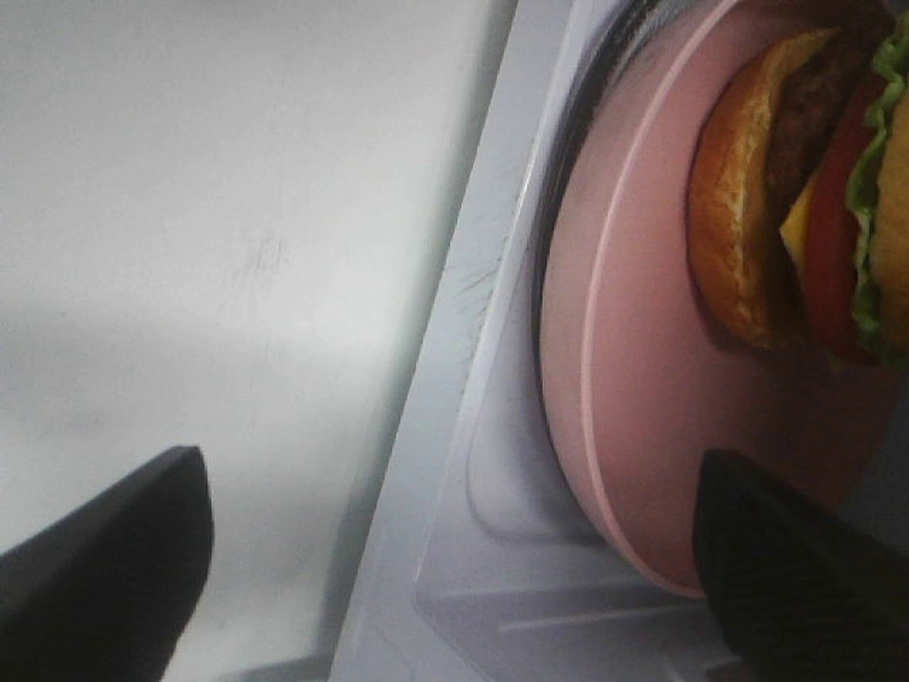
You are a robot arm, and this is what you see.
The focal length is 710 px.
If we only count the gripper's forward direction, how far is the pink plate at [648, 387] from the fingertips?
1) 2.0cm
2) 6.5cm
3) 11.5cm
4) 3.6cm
3
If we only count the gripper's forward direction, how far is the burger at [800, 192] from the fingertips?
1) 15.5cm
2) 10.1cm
2
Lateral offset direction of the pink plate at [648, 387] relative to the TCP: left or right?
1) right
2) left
1
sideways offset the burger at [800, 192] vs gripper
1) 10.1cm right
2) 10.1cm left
1
